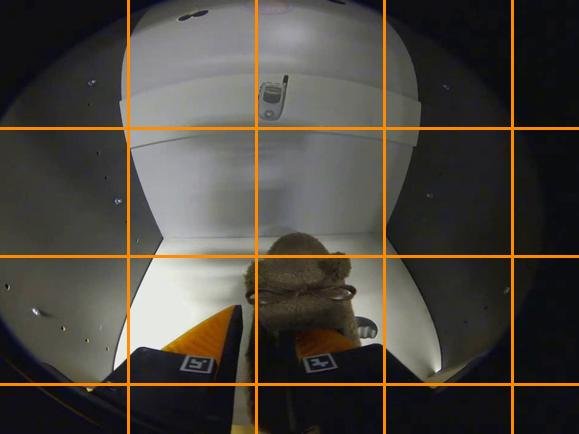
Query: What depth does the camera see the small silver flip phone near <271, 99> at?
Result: Approximately 15.1 cm.
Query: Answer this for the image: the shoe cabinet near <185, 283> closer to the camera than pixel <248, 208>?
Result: yes
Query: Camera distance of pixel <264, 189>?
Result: Its depth is about 20.9 cm.
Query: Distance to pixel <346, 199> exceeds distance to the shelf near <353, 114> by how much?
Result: by 6.4 cm
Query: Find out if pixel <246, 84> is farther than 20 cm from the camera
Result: no
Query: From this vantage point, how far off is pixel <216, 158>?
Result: Somewhere near 18.0 cm.
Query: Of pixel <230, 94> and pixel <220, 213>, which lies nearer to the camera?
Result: I'd say pixel <230, 94>.
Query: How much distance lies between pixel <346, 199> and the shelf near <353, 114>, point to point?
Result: It's about 11.4 cm.
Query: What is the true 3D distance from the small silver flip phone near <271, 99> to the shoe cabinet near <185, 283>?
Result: Somewhere around 22.2 cm.
